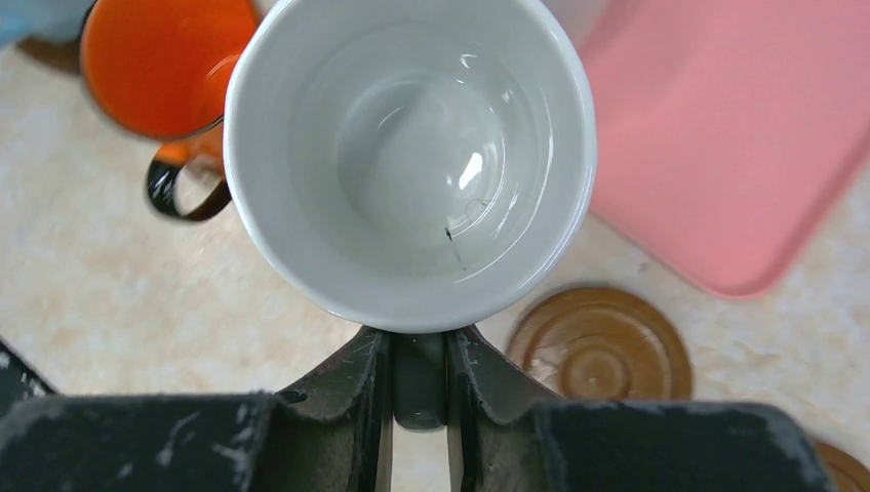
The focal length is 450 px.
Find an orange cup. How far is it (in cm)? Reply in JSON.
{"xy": [161, 45], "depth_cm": 23.4}
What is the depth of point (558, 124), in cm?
10.5
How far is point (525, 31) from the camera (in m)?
0.102
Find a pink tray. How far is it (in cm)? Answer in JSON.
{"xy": [733, 79], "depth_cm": 27.4}
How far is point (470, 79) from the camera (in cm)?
12.4
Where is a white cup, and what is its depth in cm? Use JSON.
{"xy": [411, 151], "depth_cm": 13.3}
